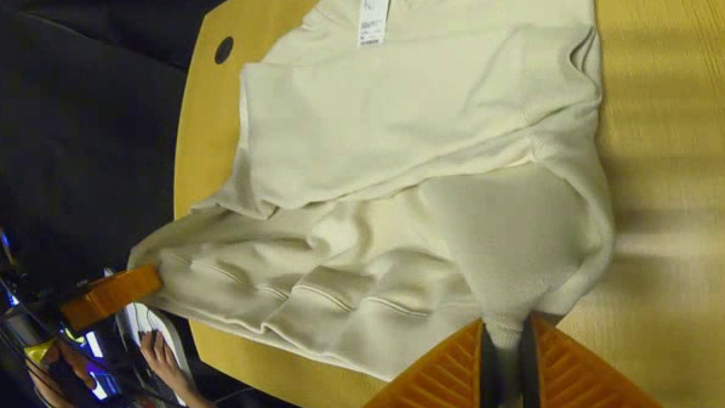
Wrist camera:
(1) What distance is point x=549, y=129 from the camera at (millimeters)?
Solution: The camera is 280 millimeters from point x=549, y=129.
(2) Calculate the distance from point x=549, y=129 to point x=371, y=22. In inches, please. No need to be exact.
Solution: Straight line: 10 inches.
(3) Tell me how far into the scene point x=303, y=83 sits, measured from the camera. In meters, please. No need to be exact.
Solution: The camera is 0.46 meters from point x=303, y=83.
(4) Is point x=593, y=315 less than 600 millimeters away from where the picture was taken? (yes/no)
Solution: yes
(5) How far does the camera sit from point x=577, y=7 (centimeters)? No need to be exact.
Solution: It's roughly 28 centimeters from the lens.
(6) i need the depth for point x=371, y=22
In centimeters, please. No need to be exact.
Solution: Roughly 42 centimeters from the viewpoint.
